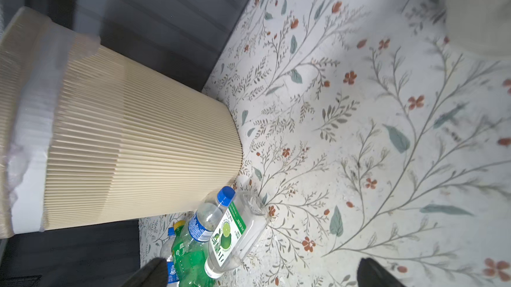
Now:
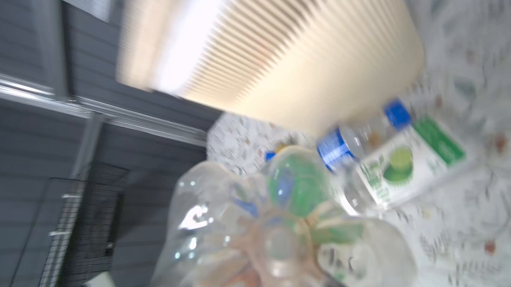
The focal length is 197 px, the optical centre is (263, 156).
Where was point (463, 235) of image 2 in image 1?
[267, 276]
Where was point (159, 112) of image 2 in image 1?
hidden
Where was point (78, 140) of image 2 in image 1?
out of view
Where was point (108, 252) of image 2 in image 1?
out of view
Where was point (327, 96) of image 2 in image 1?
[164, 203]
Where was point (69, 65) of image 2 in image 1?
out of view
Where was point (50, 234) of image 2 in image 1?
out of view
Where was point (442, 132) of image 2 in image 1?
[238, 212]
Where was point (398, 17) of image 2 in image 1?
[190, 153]
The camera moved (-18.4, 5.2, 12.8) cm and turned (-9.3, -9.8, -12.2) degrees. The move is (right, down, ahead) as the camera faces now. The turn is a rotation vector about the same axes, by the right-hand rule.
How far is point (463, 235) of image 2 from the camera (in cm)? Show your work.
Match in image 1: (267, 276)
Lens distortion: small, but non-square pixels can throw off triangulation
Estimated depth ≈ 20.9 cm
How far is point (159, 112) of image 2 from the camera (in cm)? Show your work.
Match in image 1: hidden, so can't triangulate
Estimated depth ≈ 73.6 cm
